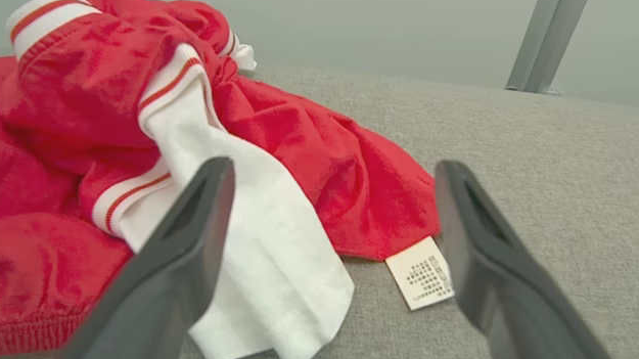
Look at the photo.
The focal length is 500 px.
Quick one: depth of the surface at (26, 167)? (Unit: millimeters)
I'd say 213 millimeters.
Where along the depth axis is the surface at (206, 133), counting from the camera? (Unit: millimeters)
190 millimeters from the camera.
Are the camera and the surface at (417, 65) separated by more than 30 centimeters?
Yes
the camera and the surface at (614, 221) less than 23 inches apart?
Yes
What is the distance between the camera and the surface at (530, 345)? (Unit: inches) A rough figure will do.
About 3 inches from the camera.
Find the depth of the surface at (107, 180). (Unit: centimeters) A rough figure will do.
Close to 22 centimeters.
